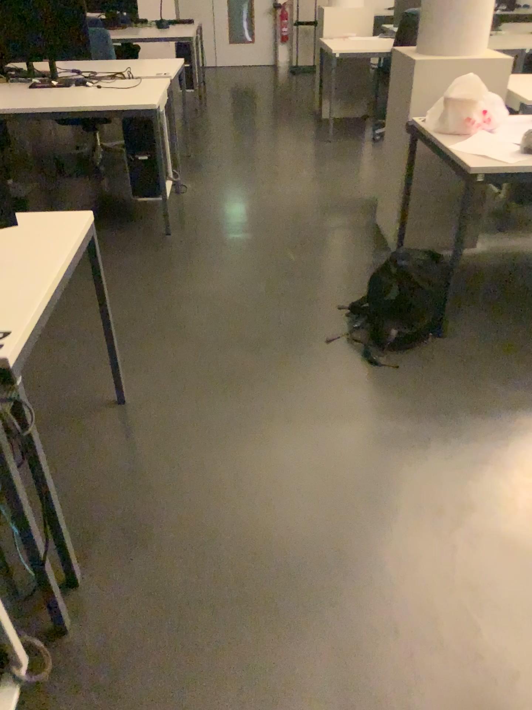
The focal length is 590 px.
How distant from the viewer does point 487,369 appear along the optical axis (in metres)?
2.34

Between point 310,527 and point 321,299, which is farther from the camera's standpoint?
point 321,299

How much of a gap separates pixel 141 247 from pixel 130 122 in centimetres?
73

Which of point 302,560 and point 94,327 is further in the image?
point 94,327

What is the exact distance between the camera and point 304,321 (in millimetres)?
2672

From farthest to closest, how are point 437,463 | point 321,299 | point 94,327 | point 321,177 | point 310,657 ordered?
point 321,177 > point 321,299 > point 94,327 > point 437,463 > point 310,657

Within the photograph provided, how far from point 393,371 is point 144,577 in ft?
4.05

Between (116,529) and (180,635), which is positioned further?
(116,529)

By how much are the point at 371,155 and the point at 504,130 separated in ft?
7.60

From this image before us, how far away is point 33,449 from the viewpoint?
1.22 meters

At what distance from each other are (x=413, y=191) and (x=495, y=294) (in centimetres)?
66

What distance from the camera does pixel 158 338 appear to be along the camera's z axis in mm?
2566

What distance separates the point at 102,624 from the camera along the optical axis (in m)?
1.47

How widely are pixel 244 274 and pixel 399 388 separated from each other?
117 cm

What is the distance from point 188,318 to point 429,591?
1600mm

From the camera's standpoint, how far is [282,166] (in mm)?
4641

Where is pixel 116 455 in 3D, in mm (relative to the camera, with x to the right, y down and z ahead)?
(-496, 359, 1969)

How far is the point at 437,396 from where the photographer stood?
86.6 inches

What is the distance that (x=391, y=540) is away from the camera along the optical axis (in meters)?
1.66

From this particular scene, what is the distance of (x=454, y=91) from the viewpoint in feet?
8.07

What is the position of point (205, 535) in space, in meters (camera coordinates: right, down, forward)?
(-0.17, 0.54, 1.69)

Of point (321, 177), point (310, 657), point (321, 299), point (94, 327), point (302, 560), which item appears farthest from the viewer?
point (321, 177)

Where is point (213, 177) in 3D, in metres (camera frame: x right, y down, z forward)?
(-0.39, -1.28, 4.44)
